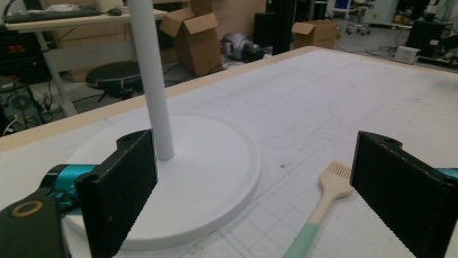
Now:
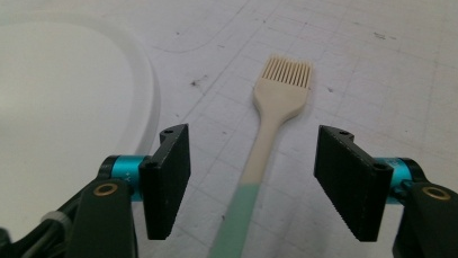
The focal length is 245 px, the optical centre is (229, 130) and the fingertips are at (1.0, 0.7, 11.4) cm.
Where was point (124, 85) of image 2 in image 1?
[243, 158]
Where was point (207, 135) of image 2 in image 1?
[288, 195]
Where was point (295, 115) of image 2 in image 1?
[345, 196]
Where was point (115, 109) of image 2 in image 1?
[238, 169]
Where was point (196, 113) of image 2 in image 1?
[282, 182]
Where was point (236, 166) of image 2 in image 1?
[305, 214]
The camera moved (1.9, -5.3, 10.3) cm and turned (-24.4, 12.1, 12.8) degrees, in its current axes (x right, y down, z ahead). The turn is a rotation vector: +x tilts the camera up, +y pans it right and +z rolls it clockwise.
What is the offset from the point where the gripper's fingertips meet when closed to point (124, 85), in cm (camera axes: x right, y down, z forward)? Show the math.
Match in image 1: (243, 158)
Lens distortion: small
Without the rotation = (243, 158) rotated by (24.4, -12.1, -12.8) degrees = (184, 53)
Parallax in x = 184 - 124 = 60 px
Pixels from centre = 184 - 229 = -45 px
Depth = (focal length × move right - pixels from centre × move ahead) / parallax = (245 × 1.9 - (-45) × 10.3) / 60 = (465.5 - (-463.5)) / 60 = 929 / 60 = 15.5 cm
Right of the camera = (x - centre x) × depth / focal length = (124 - 229) × 15.5 / 245 = -6.6 cm
Down from the camera = (y - centre y) × depth / focal length = (85 - 130) × 15.5 / 245 = -2.8 cm
Offset = (right, down, depth) - fingertips = (-6.6, -2.8, 15.5) - (1.0, 0.7, 11.4) = (-7.6, -3.5, 4.1) cm
Would closing now pinch that exact spot? no
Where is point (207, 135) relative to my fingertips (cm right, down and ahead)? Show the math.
Match in image 1: (288, 195)
Lens distortion: small
Without the rotation = (288, 195) rotated by (24.4, -12.1, -12.8) degrees = (235, 81)
Parallax in y = 81 - 135 = -54 px
Pixels from centre = 81 - 130 = -49 px
Depth = (focal length × move down - pixels from centre × move ahead) / parallax = (245 × (-5.3) - (-49) × 10.3) / (-54) = (-1298.5 - (-504.7)) / (-54) = -793.8 / (-54) = 14.7 cm
Right of the camera = (x - centre x) × depth / focal length = (207 - 229) × 14.7 / 245 = -1.3 cm
Down from the camera = (y - centre y) × depth / focal length = (135 - 130) × 14.7 / 245 = 0.3 cm
Offset = (right, down, depth) - fingertips = (-1.3, 0.3, 14.7) - (1.0, 0.7, 11.4) = (-2.3, -0.4, 3.3) cm
Would closing now pinch that exact spot? no
